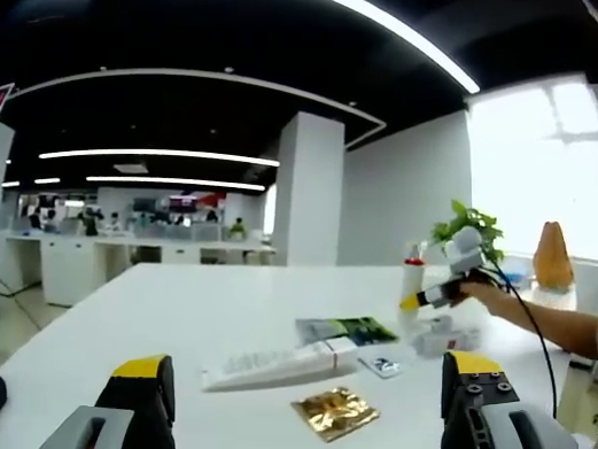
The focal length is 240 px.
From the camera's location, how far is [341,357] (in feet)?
0.848

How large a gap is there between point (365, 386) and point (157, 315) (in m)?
0.384

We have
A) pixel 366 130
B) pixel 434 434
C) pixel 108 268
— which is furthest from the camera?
pixel 366 130

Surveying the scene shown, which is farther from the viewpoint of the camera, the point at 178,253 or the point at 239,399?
the point at 178,253

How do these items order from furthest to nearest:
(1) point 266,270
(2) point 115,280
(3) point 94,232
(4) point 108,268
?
(3) point 94,232, (4) point 108,268, (1) point 266,270, (2) point 115,280

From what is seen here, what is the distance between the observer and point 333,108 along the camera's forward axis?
3110mm

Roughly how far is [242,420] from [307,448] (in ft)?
0.208

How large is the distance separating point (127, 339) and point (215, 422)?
0.704 ft

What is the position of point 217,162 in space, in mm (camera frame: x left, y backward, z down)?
(1746, -4935, -1359)

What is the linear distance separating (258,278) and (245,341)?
54.4cm

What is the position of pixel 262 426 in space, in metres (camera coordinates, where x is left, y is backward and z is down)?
(0.033, -0.153, 0.171)

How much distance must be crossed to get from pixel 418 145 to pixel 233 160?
349.4 cm

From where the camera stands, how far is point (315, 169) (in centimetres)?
318.0

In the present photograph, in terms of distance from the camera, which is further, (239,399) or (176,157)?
(176,157)

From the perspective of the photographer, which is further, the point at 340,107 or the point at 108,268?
the point at 340,107

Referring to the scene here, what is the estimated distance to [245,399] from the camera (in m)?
0.191

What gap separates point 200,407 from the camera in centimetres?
16.6

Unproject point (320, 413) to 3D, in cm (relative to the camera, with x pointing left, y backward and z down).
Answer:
(-2.0, -17.4, 17.4)

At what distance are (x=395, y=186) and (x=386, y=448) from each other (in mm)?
3508

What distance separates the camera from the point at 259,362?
24.0cm

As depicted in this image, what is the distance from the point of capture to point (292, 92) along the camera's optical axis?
2.714 m

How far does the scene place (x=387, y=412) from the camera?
0.170 meters

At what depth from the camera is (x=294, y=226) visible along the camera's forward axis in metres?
3.056
